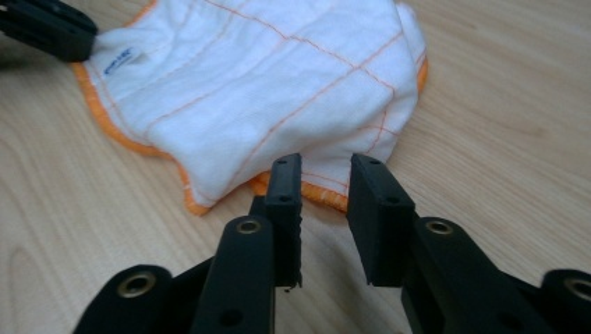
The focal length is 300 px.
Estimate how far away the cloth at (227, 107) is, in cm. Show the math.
Actual size ~ 17.1 cm
Opposite edges: (89, 107), (414, 107)
Size in the image = 414 - 89 = 325 px
Depth = focal length * actual size / size in the image = 300 * 17.1 / 325 = 15.8 cm
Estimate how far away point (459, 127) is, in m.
0.16
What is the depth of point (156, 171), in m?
0.15
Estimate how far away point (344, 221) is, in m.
0.13
